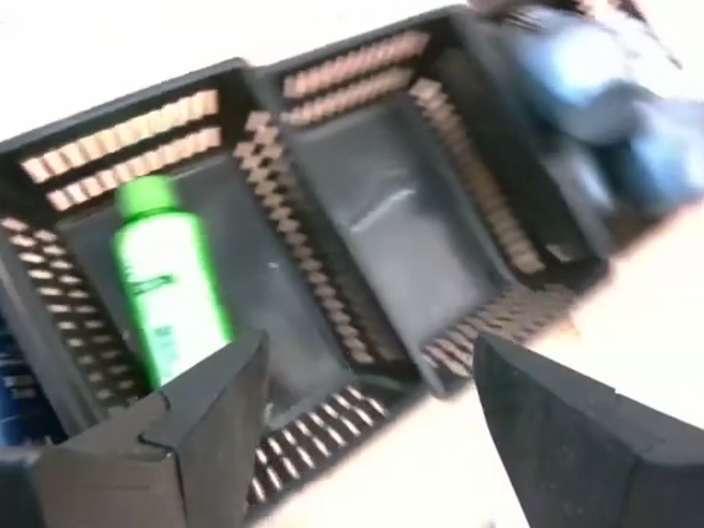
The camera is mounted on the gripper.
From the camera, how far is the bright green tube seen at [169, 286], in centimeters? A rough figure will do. 19 centimeters from the camera.
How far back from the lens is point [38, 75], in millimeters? I'd say 218 millimeters.
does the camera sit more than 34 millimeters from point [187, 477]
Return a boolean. True
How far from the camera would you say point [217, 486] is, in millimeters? Point [217, 486] sits about 72 millimeters away.
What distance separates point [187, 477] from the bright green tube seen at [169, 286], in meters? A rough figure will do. approx 0.14 meters
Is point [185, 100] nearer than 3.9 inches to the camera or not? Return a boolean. False
